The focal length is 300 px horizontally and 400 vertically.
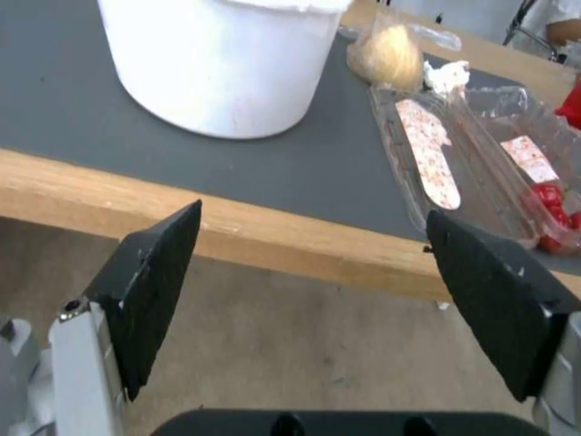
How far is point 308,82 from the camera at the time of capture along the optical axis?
0.244 metres

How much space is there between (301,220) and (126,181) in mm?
114

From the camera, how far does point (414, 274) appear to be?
0.669 ft

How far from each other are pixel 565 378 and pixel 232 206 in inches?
6.60

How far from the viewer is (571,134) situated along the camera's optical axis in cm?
29.8

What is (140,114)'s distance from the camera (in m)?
0.223

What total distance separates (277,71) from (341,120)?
0.388 feet

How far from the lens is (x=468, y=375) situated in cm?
111.4

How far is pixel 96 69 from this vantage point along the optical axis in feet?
0.782

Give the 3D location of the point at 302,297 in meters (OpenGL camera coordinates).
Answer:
(0.052, -0.222, -1.127)

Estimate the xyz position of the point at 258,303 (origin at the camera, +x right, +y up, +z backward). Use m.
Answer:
(-0.112, -0.227, -1.061)

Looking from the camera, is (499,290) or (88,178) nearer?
(499,290)

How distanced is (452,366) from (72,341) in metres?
1.314

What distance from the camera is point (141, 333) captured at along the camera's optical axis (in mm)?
82

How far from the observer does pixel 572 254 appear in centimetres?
24.7

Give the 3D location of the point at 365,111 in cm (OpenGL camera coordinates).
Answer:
(8.7, 9.2, -33.4)

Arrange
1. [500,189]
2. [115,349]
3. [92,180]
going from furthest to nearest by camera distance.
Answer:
[500,189] > [92,180] > [115,349]

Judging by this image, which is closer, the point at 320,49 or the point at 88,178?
the point at 88,178

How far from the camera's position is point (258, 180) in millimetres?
218

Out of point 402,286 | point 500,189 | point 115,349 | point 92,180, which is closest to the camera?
point 115,349

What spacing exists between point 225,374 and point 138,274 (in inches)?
35.18

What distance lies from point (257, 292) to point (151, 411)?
0.433 m

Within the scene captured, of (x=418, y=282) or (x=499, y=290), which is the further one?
(x=418, y=282)
